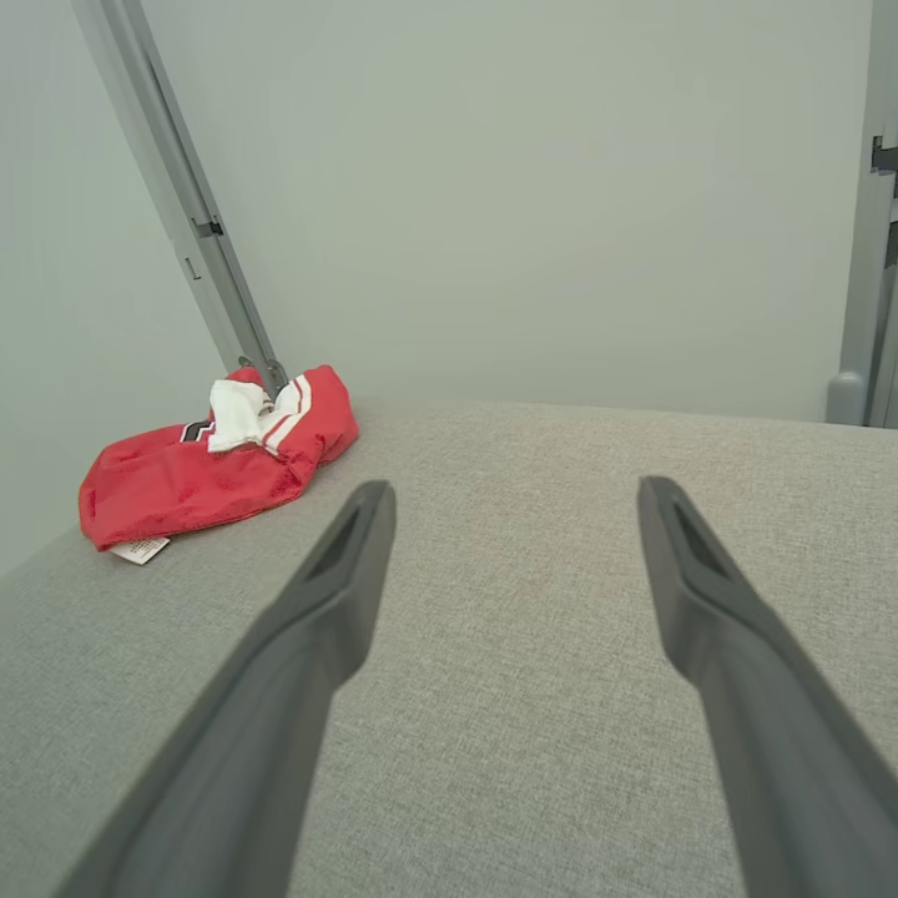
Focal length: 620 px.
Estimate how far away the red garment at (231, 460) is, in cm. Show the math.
Real span: about 24.0 cm
Opposite edges: (82, 519), (352, 413)
Apparent span = sqrt((352 - 82)^2 + (519 - 413)^2) = 290 px
Depth = focal length * real span / apparent span = 620 * 24.0 / 290 = 51.3 cm
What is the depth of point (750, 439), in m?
0.435
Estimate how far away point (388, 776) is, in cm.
26.6
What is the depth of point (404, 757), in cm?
27.1
